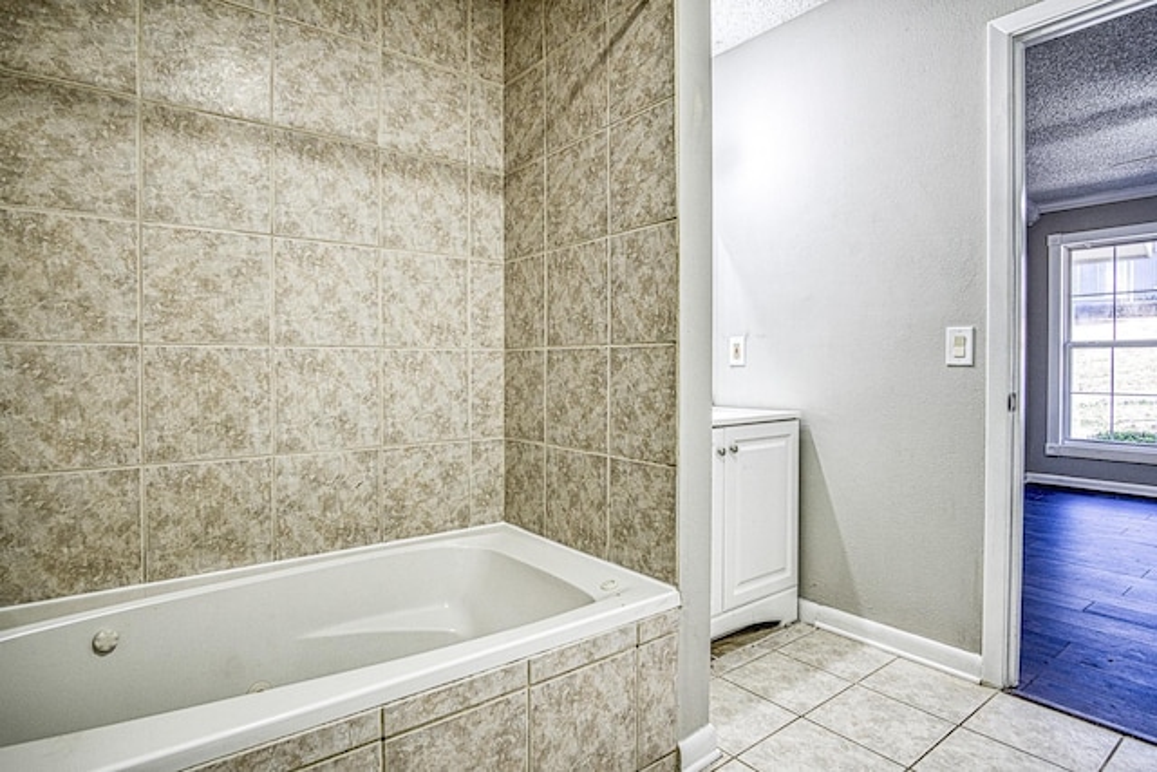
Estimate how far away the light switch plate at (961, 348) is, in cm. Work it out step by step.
Opposite edges: (959, 325), (959, 366)
True size ≈ 13.3 cm
Size in pixels = 366 − 325 = 41 px
Focal length ≈ 620 px
Depth = focal length × true size ÷ size in pixels = 620 × 13.3 ÷ 41 = 201.1 cm
